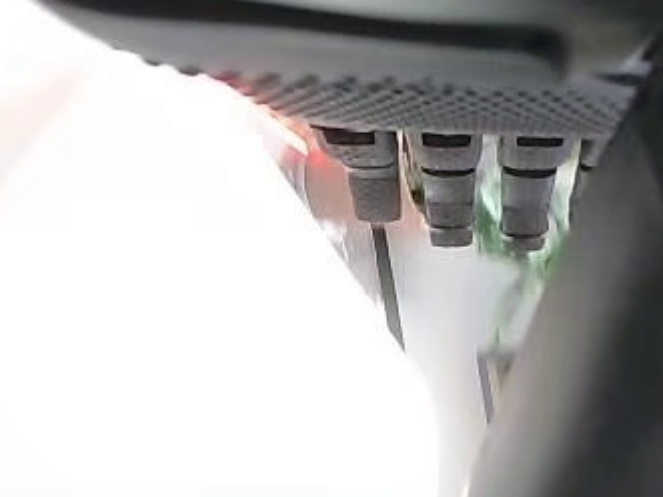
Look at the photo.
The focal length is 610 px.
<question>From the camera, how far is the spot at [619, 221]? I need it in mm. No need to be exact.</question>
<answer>About 55 mm.</answer>
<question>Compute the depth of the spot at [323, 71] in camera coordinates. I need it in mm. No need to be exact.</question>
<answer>About 72 mm.</answer>
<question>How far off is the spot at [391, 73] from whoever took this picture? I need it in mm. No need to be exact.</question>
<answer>About 68 mm.</answer>
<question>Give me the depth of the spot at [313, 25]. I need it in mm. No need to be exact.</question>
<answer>About 62 mm.</answer>
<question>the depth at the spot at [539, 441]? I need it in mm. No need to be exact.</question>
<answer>About 62 mm.</answer>
